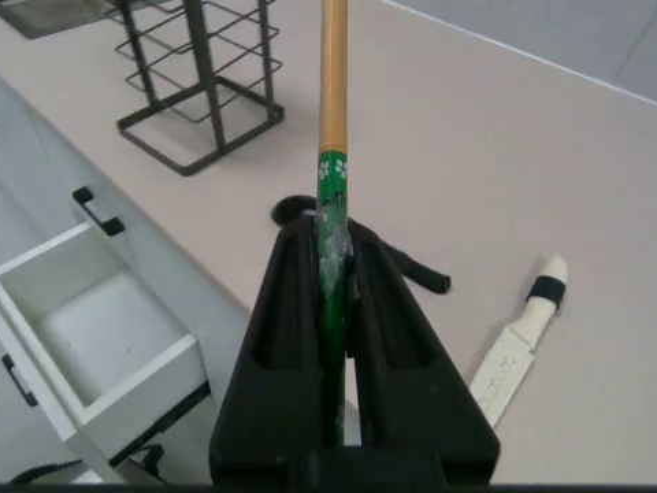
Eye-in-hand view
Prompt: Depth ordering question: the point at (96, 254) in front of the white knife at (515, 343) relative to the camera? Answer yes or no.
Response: no

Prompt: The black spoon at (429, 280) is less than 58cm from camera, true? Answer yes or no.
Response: yes

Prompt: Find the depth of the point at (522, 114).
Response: Roughly 53.6cm from the viewpoint.

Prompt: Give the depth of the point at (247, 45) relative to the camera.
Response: Maybe 56.9cm.

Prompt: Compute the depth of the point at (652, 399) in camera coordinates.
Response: Close to 31.8cm.

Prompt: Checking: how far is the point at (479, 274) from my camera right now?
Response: About 37.2cm.

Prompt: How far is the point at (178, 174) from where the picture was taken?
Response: 41.1cm or so.

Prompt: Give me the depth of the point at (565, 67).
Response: 66.4cm.

